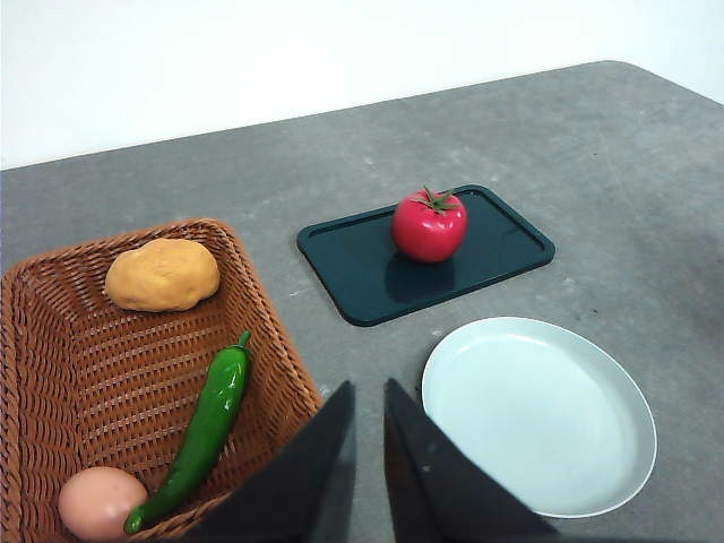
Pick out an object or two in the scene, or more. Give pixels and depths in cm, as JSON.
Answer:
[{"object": "egg", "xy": [100, 502], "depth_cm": 31.5}, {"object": "green pepper", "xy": [209, 424], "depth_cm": 36.7}]

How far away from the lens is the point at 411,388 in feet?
1.464

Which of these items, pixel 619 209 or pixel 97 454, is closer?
pixel 97 454

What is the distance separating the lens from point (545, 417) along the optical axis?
428 millimetres

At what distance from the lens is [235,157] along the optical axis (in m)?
0.717

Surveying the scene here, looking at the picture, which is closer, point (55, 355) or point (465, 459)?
point (465, 459)

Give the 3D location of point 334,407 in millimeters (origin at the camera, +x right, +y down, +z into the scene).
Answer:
(-7, 28, 105)

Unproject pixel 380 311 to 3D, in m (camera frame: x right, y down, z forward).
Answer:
(0.010, 0.039, 0.505)

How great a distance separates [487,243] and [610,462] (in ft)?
0.893

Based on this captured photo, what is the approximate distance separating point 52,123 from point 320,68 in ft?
1.236

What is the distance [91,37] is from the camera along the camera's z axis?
622mm

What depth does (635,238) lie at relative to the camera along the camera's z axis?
2.061 feet

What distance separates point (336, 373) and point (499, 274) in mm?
218

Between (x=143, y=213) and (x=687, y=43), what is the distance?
3.883 ft

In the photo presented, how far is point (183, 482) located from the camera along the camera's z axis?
33.5cm

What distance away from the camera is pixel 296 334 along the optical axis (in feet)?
1.588

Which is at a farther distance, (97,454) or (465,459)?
(97,454)

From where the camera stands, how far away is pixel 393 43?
826 millimetres
